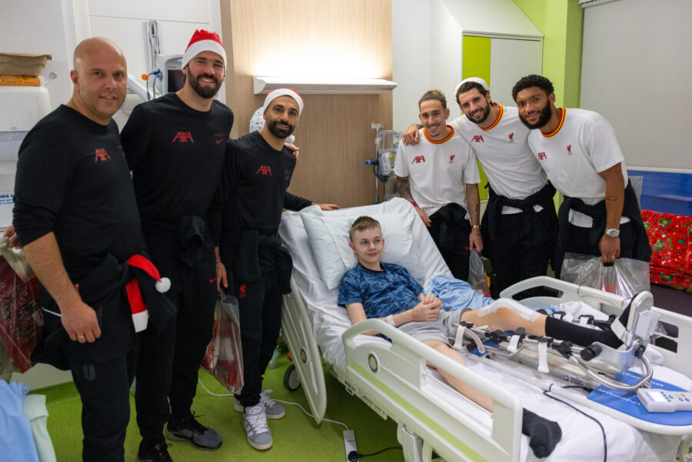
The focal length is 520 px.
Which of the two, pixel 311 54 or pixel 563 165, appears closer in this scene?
pixel 563 165

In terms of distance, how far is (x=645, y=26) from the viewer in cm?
423

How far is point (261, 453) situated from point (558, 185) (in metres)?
2.08

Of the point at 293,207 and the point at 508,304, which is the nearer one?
the point at 508,304

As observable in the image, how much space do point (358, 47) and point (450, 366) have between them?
2625 mm

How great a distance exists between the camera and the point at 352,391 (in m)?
2.42

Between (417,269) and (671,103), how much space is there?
9.32 feet

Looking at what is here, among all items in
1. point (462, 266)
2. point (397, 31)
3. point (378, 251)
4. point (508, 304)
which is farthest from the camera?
point (397, 31)

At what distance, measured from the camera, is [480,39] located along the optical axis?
4281 mm

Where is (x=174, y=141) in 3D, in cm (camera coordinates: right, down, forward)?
(-70, -36, 210)

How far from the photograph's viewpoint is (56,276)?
1.64 metres

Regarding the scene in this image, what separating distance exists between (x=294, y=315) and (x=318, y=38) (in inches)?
75.9

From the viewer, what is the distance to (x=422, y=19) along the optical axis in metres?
4.44

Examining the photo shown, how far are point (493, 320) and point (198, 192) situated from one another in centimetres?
138

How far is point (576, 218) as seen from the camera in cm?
283

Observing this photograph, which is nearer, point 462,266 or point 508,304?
point 508,304

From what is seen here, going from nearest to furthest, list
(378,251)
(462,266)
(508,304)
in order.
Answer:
(508,304), (378,251), (462,266)

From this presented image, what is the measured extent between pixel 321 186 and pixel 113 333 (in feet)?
6.89

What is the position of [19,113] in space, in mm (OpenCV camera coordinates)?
(-1721, -618, 2730)

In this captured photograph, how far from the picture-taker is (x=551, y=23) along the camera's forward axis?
15.1ft

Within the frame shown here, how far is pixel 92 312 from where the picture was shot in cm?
172

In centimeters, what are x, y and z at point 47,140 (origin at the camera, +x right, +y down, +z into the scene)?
(-93, -28, 162)

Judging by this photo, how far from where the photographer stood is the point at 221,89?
143 inches
